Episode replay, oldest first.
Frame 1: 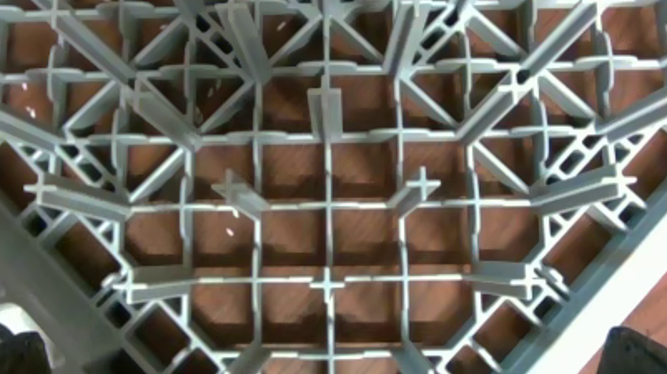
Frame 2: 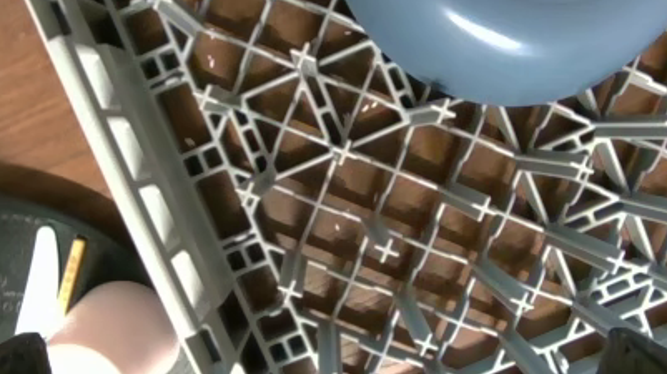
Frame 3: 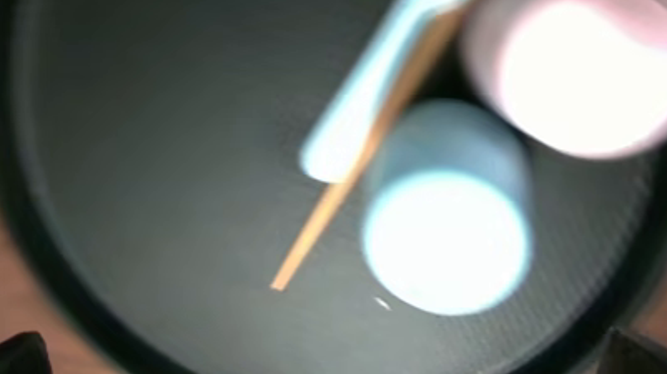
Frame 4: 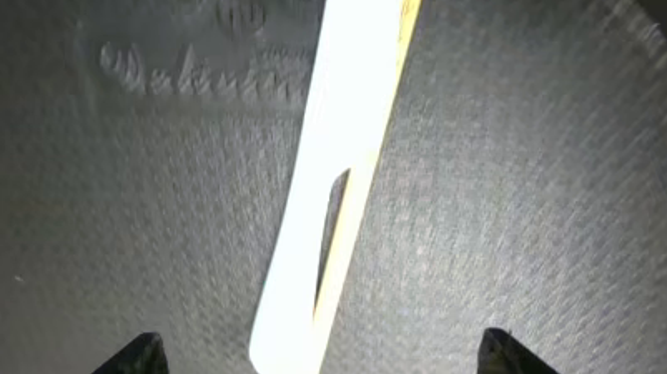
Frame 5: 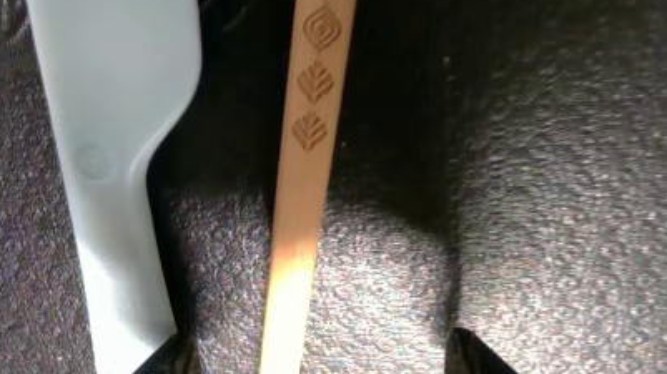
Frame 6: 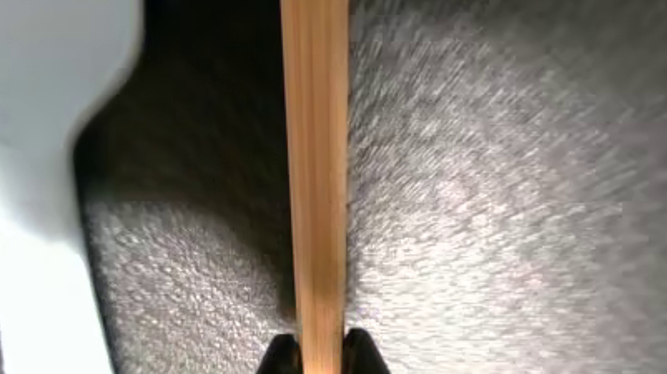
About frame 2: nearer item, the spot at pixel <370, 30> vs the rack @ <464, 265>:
spot at pixel <370, 30>
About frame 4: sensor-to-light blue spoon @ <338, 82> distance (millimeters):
150
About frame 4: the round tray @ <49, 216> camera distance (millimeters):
189
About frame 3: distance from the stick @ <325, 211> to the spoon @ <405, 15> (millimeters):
106
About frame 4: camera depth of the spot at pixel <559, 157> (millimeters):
155
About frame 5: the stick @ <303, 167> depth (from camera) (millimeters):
84
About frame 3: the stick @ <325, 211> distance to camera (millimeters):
285
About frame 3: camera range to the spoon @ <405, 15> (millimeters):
246
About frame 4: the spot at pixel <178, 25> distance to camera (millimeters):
150
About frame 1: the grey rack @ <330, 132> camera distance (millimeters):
264
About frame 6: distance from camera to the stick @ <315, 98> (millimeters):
77
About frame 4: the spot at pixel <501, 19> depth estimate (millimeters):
139
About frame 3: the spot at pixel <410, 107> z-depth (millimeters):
258
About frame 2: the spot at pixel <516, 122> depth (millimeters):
352
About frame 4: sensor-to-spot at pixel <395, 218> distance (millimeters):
172
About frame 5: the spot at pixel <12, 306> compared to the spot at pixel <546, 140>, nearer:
spot at pixel <546, 140>
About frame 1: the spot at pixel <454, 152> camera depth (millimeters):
298
